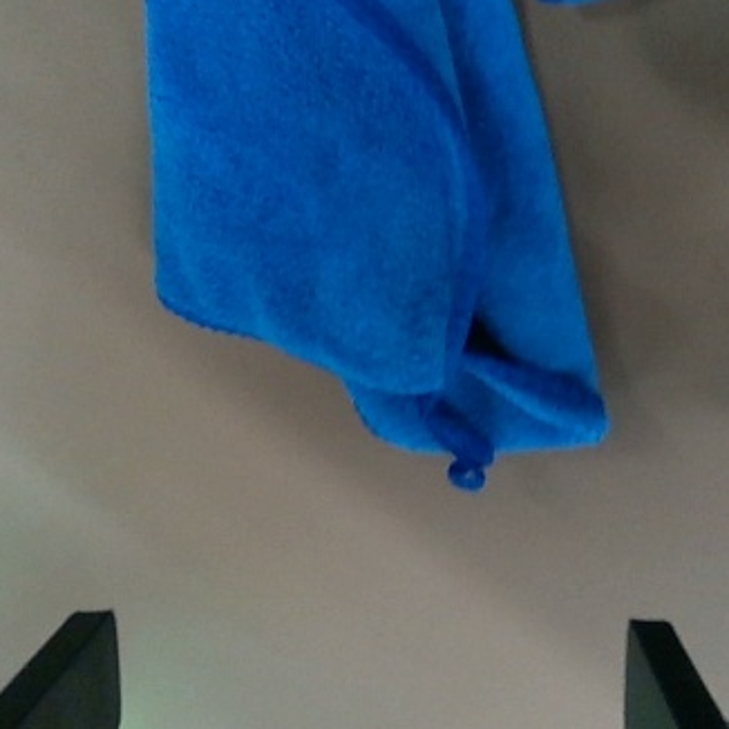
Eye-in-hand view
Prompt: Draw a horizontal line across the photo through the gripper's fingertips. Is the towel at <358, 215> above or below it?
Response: Above.

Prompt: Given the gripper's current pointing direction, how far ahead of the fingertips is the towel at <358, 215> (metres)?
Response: 0.048 metres.

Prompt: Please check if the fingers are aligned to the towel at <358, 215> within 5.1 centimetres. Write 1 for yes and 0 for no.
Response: 0

